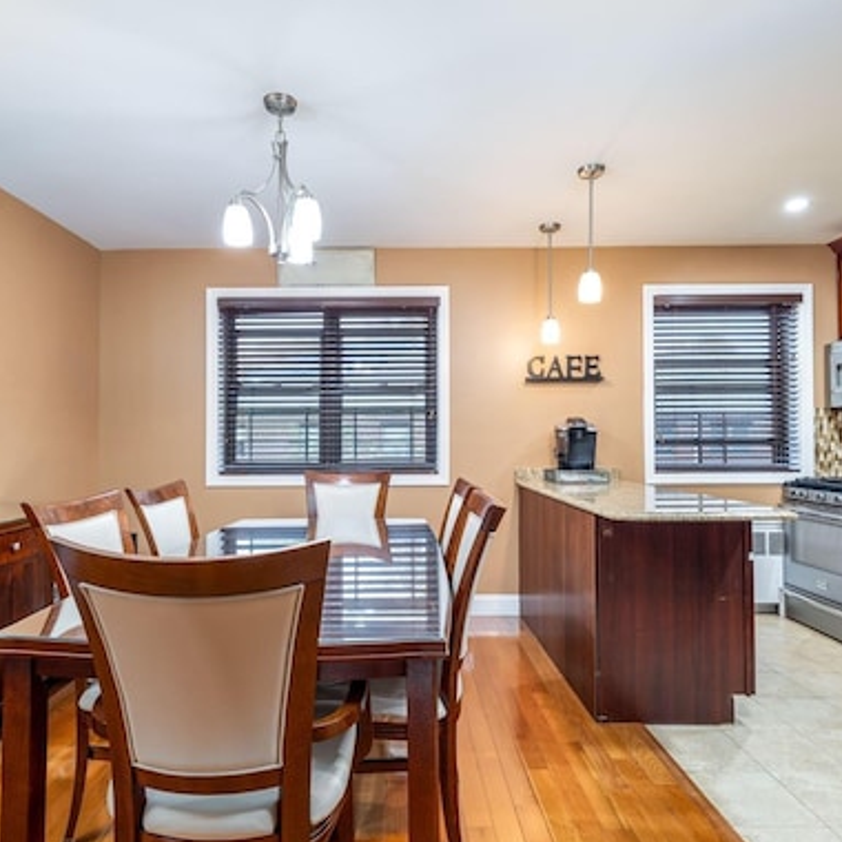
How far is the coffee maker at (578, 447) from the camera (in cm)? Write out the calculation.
Opposite edges: (576, 416), (576, 471)
Real size ≈ 34.8 cm
Size in the image = 471 - 416 = 55 px
Focal length ≈ 590 px
Depth = focal length · real size / size in the image = 590 · 34.8 / 55 = 373.3 cm
